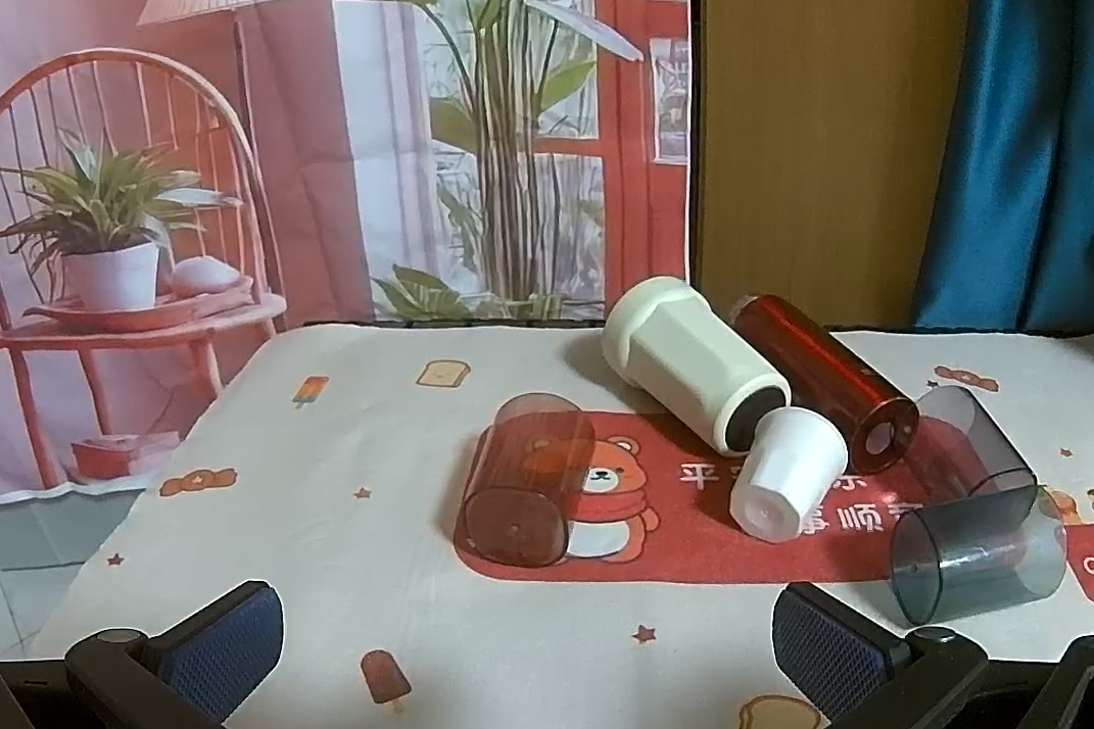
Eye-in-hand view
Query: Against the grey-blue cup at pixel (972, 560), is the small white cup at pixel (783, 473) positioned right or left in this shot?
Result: left
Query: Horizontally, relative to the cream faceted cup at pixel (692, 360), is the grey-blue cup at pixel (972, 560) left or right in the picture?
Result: right
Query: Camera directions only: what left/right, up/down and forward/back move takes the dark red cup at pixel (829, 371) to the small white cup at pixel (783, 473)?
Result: left 6.9cm / down 6.5cm / back 9.4cm
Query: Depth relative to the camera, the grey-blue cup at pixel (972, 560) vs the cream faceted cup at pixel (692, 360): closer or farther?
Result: closer
